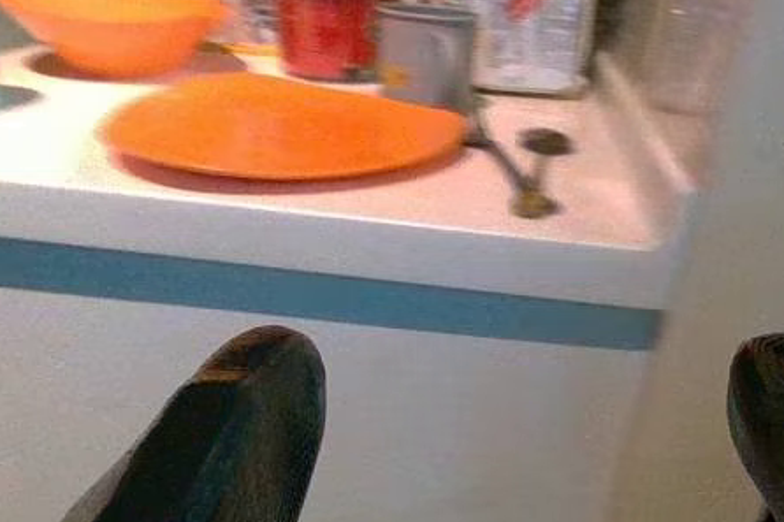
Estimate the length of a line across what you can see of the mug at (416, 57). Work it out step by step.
Real size ≈ 7.7 cm
Edges: (378, 56), (471, 60)
Size in the image = √((471 - 378)² + (60 - 56)²) = 93 px
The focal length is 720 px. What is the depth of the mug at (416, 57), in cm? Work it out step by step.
Distance = focal length × real size / size in the image = 720 × 7.7 / 93 = 59.6 cm
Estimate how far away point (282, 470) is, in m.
0.084
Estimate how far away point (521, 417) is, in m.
0.450
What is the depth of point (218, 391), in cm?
7.5
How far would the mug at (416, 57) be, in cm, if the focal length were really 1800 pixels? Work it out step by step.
Distance = focal length × real size / size in the image = 1800 × 7.7 / 93 = 149.0 cm
